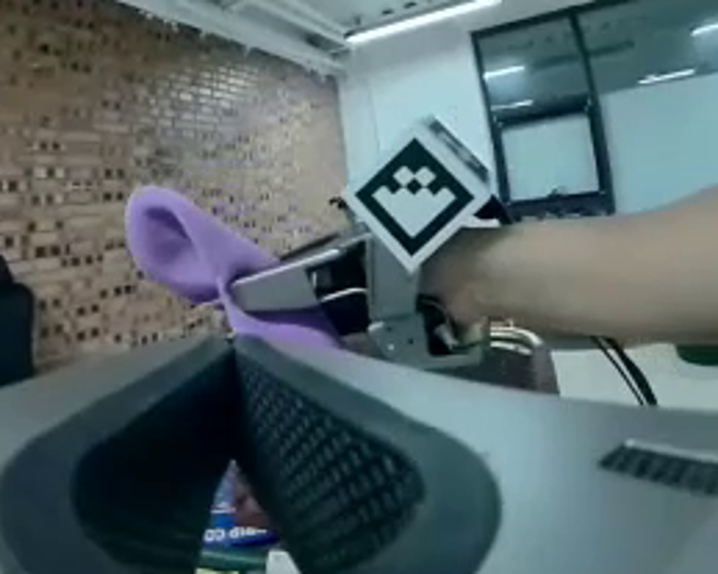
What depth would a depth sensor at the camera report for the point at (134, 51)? 7.0 ft
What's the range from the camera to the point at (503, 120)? 15.1 ft
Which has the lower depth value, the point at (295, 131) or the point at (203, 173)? The point at (203, 173)
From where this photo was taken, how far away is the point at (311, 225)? 14.4 ft
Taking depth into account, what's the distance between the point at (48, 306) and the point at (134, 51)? 5.6 ft
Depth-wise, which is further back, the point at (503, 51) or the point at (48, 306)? The point at (503, 51)
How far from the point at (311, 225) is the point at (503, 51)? 9.9 ft
